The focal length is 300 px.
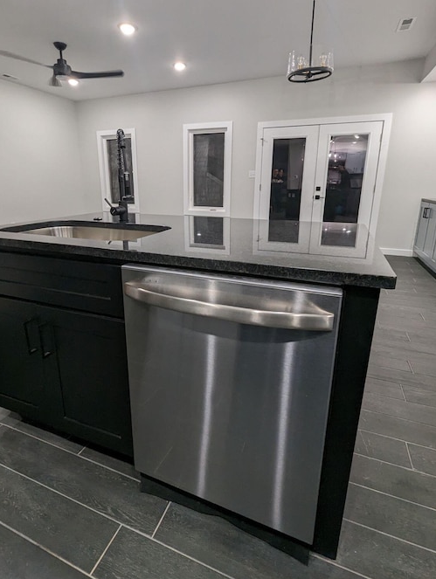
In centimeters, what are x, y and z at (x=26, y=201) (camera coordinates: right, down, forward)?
(-350, -163, 518)

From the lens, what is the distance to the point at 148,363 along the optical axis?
1009mm

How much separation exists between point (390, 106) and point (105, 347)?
501 centimetres

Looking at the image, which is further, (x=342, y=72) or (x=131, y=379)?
(x=342, y=72)

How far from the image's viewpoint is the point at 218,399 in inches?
37.3

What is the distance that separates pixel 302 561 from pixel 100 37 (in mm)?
4617

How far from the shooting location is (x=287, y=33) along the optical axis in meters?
3.10

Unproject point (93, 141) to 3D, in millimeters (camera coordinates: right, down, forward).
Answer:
(-2586, -3089, 5773)

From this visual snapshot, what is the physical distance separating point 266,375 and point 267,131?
471 cm

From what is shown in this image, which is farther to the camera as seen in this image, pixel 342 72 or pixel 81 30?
pixel 342 72

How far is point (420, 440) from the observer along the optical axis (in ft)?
4.92

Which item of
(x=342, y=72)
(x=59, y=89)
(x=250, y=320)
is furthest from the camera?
(x=59, y=89)

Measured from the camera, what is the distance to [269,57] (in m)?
3.67

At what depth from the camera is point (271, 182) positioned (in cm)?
482

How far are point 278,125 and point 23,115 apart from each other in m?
4.43

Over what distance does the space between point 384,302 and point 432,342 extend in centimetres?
73

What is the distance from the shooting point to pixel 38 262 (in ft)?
3.63

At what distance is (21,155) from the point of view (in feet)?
16.2

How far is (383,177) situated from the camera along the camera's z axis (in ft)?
14.3

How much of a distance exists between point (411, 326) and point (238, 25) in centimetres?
343

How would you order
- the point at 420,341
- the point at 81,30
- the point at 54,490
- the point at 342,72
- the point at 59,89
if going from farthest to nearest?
the point at 59,89, the point at 342,72, the point at 81,30, the point at 420,341, the point at 54,490

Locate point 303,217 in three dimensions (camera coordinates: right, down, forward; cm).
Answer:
(140, -121, 485)

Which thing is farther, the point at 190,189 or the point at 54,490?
the point at 190,189
